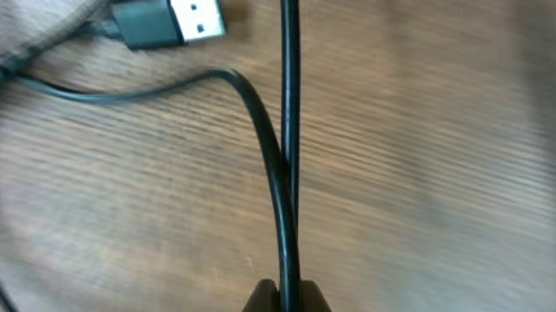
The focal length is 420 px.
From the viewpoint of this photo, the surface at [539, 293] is 13.4 cm away.
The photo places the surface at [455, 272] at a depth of 13.4 cm.
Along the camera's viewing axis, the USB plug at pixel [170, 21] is 11.2 cm out.
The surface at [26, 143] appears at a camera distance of 13.5 cm.
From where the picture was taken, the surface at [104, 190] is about 13.7 cm away.
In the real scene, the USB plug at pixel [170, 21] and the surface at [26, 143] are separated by 6.5 cm, point to point.
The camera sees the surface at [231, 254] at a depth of 14.0 cm.
